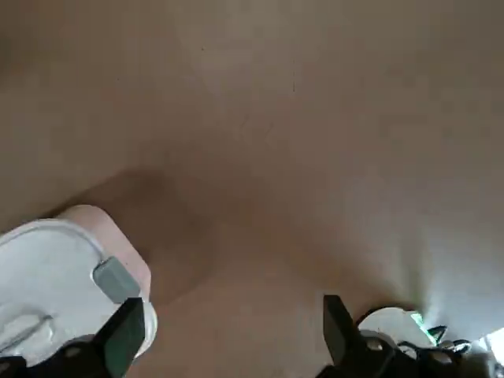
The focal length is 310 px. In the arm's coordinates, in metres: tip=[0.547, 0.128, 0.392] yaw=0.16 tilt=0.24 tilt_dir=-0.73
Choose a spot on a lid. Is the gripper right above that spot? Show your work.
Lid: at (39, 271)
Going straight down, the gripper lands at: (214, 157)
Gap right in the image ≈ -0.221 m
Gap up in the image ≈ -0.102 m
Image right, in the arm's axes = (cos(yaw), sin(yaw)) = (cos(0.16), sin(0.16)) = (0.987, 0.159)
Image up, in the arm's axes = (-sin(yaw), cos(yaw)) = (-0.159, 0.987)
Move = gap right × image right + gap up × image up = -0.221 × (0.987, 0.159) + (-0.102) × (-0.159, 0.987) = (-0.202, -0.136) m
Target = tip + move = (0.547, 0.128) + (-0.202, -0.136) = (0.345, -0.008) m
Distance to move = √((-0.202)² + (-0.136)²) = 0.244 m
Lined up (within 0.02 m)? 0.244 ≥ 0.02, so no
